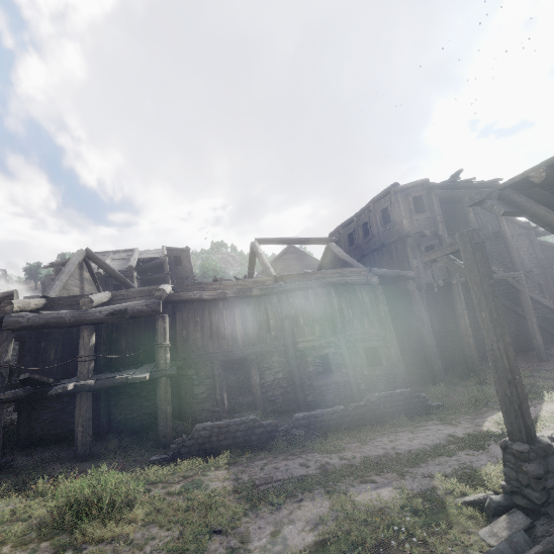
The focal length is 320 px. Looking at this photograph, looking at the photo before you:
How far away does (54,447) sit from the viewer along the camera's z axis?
10891mm

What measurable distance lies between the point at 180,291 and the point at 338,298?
6985 mm

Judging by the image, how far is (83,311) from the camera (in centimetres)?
1063

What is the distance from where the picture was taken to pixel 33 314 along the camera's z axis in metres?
10.3

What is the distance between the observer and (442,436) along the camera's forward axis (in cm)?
857

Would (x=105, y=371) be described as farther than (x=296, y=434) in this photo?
Yes

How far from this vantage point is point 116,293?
13050 mm

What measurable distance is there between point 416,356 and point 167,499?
17.6 meters

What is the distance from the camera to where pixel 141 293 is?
13.2 metres

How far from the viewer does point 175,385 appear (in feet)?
41.4

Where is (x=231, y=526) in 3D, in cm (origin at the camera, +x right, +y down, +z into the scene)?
(-75, 409, 528)

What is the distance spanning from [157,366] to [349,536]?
7745mm

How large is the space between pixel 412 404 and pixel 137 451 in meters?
9.10

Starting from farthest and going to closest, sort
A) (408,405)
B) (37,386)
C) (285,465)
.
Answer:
(408,405)
(37,386)
(285,465)

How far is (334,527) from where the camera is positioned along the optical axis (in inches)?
205

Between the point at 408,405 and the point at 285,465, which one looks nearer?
the point at 285,465

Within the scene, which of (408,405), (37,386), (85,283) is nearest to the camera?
(37,386)

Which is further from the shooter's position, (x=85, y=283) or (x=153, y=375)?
(x=85, y=283)

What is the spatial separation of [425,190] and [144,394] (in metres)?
17.2

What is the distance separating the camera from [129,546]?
520 centimetres

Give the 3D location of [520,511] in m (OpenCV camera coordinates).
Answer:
(3.72, 3.58, 4.77)

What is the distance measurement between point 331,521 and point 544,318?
23.0m

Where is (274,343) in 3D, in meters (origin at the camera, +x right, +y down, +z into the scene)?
(-0.09, 2.84, 13.77)
